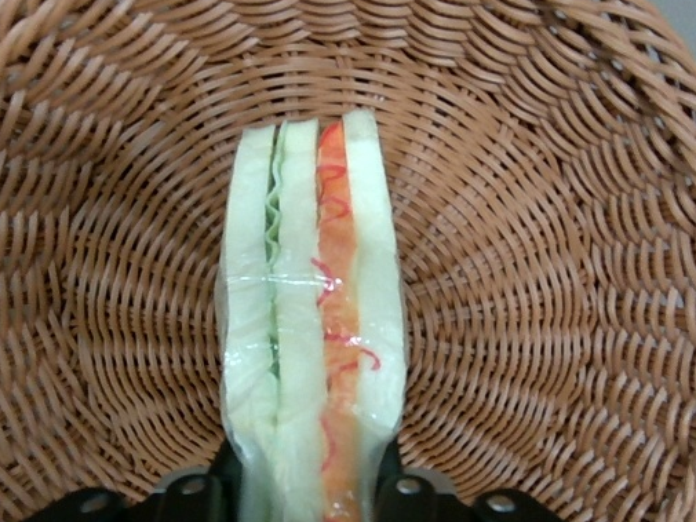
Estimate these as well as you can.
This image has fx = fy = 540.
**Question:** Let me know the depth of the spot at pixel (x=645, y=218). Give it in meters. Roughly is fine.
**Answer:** 0.18 meters

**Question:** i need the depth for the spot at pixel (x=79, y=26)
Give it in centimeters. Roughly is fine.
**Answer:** 16 centimeters

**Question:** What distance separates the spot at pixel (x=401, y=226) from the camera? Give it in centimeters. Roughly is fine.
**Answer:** 21 centimeters

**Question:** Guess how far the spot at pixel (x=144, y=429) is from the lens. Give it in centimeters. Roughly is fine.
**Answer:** 23 centimeters

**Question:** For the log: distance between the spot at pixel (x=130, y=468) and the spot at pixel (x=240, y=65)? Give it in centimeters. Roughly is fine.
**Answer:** 18 centimeters

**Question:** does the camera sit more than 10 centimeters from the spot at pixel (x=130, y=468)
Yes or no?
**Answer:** yes

